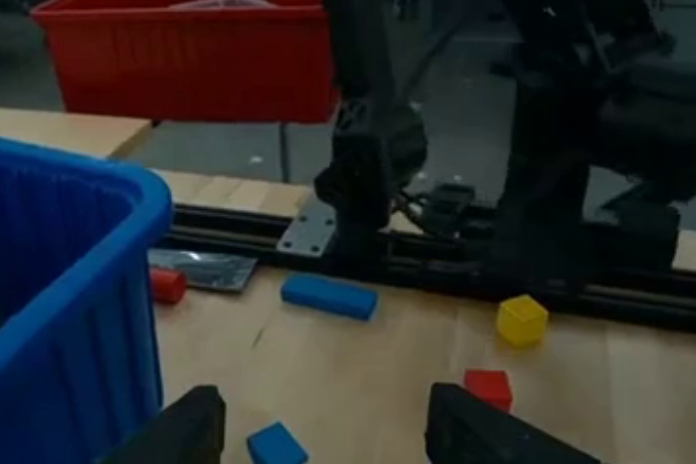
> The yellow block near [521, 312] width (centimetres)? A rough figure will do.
4cm.
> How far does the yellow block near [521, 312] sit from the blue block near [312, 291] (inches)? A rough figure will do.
8in.
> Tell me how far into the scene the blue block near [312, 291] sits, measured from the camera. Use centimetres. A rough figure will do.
62cm.
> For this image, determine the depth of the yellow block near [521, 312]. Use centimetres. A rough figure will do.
55cm.
